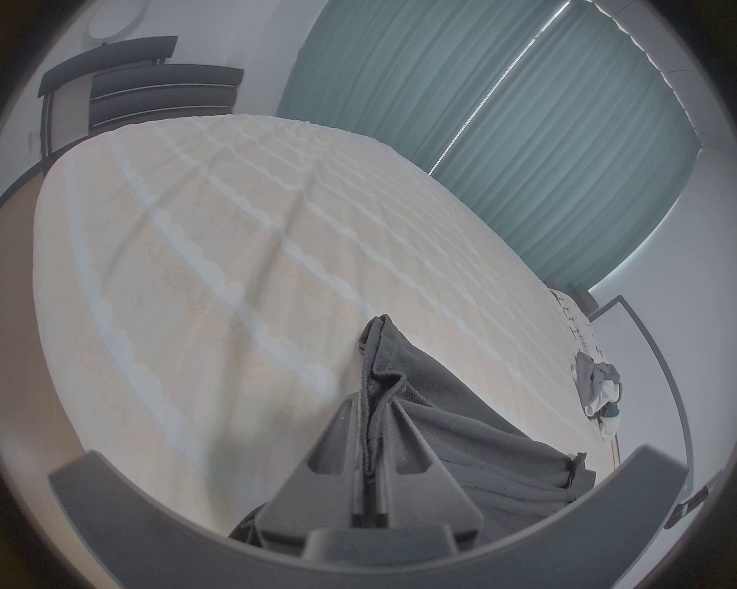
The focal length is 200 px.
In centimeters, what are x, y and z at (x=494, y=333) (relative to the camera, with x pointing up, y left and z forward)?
(-6.0, -19.6, 27.3)

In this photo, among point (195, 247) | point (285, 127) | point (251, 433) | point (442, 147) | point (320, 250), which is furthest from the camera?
point (442, 147)

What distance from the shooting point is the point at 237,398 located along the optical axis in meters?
0.089

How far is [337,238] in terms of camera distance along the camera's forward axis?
0.216 meters

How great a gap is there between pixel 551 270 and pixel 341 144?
1.837 metres

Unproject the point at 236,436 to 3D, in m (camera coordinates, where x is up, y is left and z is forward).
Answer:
(-0.073, 0.068, 0.077)

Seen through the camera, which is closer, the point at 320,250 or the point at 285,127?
the point at 320,250

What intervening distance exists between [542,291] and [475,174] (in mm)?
944

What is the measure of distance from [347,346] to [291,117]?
88.23 inches

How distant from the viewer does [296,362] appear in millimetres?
120

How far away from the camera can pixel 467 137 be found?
1.090m

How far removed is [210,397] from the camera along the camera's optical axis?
8.1cm

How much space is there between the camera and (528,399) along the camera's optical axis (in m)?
0.222

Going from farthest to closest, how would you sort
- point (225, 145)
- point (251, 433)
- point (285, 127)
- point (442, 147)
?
point (442, 147)
point (285, 127)
point (225, 145)
point (251, 433)

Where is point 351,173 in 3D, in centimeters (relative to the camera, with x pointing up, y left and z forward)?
(25.0, 3.3, 37.2)

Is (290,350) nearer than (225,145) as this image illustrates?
Yes

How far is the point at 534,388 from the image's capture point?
0.820 feet

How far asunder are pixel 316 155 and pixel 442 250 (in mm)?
314

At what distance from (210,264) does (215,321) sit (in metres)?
0.048

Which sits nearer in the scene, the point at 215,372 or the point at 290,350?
the point at 215,372

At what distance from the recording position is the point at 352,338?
15.1 cm

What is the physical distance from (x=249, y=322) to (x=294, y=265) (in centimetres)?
6.5

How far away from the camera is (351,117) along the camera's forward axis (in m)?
1.290
